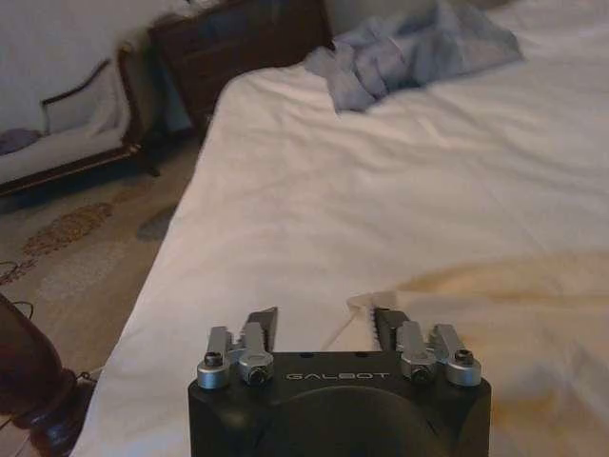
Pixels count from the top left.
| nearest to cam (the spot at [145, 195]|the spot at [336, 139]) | spot at [336, 139] |
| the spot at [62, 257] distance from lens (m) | 2.07 |
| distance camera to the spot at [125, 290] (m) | 1.61 |
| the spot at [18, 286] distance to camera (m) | 1.93 |
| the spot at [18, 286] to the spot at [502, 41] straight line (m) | 2.33 |
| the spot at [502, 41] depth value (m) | 0.79 |
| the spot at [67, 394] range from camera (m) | 0.48 |
